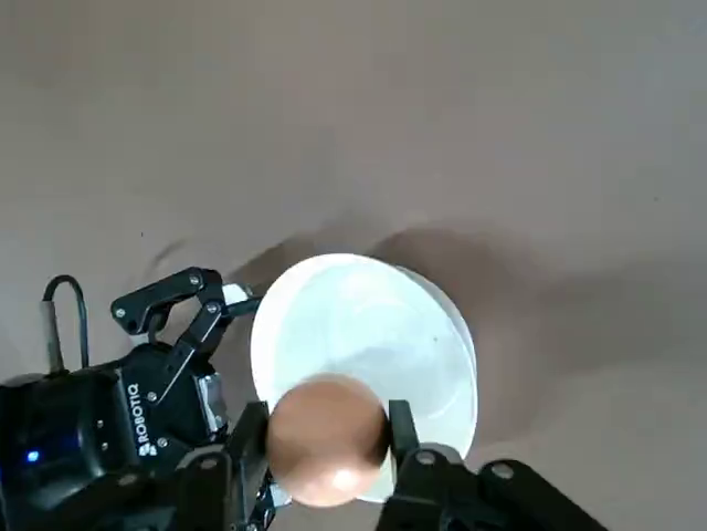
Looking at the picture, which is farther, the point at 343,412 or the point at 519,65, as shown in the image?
the point at 519,65

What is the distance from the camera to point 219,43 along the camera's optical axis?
275mm

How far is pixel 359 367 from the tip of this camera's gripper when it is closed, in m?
0.080

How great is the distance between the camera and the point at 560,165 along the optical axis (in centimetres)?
18.5

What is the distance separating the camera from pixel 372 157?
9.17 inches

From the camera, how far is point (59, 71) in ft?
1.239

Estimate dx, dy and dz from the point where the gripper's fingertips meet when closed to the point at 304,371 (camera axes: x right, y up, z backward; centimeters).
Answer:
(-2.0, -0.3, -8.2)

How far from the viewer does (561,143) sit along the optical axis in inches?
7.22

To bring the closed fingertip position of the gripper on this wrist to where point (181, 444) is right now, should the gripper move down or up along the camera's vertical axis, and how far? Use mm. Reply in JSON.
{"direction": "down", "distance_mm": 43}

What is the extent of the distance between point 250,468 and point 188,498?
0.033 m

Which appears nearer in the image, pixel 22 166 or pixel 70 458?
pixel 70 458

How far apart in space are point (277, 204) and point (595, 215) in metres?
0.179

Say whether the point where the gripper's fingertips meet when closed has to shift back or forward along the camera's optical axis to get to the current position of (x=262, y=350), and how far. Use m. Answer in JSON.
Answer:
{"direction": "forward", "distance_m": 0.071}

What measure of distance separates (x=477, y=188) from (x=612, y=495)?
156 mm

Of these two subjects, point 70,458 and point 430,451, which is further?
point 70,458

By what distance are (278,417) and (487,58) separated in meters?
0.176

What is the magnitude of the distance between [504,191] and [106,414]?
24.1 centimetres

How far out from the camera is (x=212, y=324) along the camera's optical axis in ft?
0.781

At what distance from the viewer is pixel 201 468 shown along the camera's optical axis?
10.4cm

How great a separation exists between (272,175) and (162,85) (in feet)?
0.399

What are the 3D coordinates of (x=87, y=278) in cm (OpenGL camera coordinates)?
(-26.2, -1.1, -41.7)

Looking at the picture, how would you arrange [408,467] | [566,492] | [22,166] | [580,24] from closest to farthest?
[408,467] < [580,24] < [566,492] < [22,166]

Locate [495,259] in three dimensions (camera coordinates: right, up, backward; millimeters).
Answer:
(68, 4, -207)

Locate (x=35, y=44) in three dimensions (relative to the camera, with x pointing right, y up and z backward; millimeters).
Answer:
(-292, 204, -389)

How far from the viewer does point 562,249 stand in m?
0.191

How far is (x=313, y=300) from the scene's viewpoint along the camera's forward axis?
21.7 centimetres

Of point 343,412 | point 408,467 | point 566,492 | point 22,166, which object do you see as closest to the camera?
point 408,467
